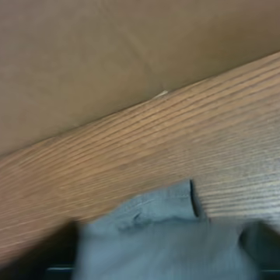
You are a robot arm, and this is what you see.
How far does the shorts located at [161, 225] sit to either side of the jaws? left 0.005 meters
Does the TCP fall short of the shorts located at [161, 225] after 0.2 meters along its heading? no
